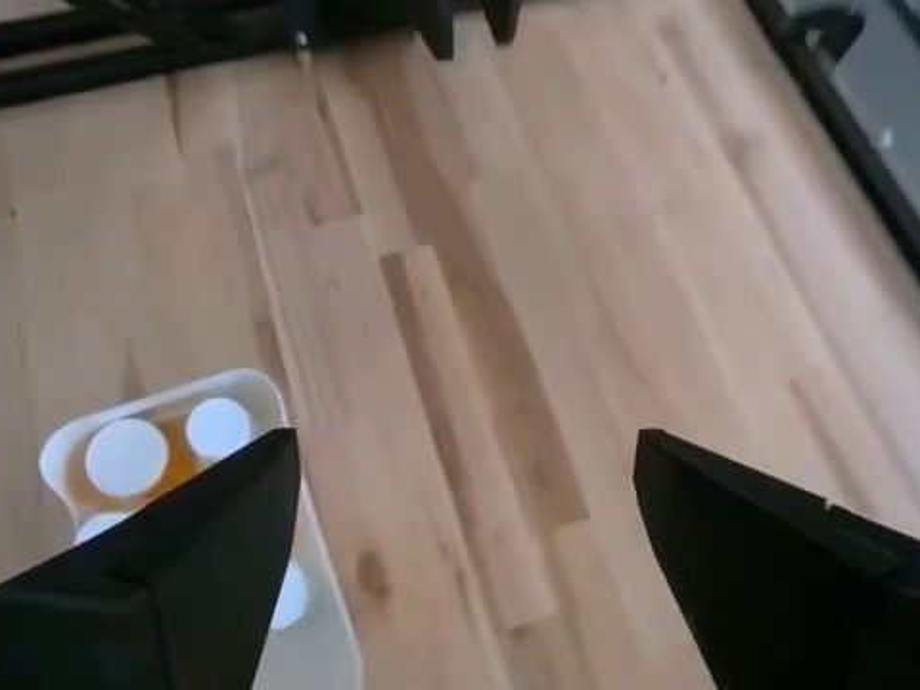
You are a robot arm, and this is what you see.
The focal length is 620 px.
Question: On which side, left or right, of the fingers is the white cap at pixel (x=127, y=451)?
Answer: Left

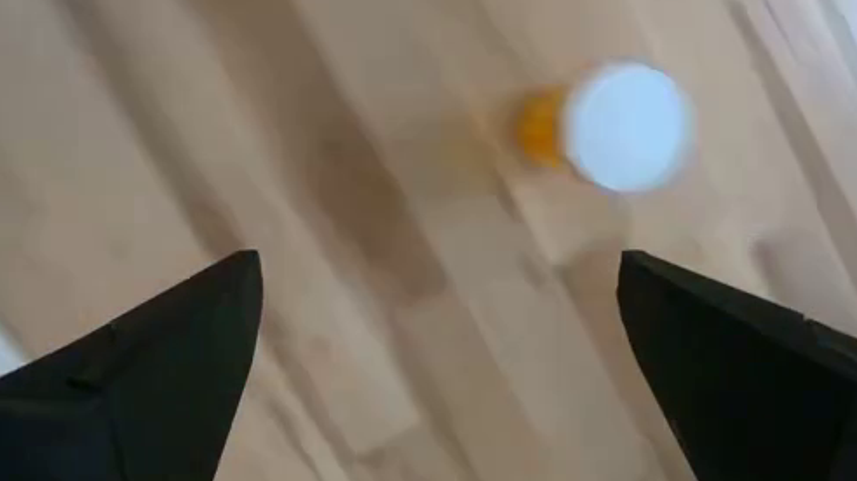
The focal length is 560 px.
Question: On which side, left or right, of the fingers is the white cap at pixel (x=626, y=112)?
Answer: Right

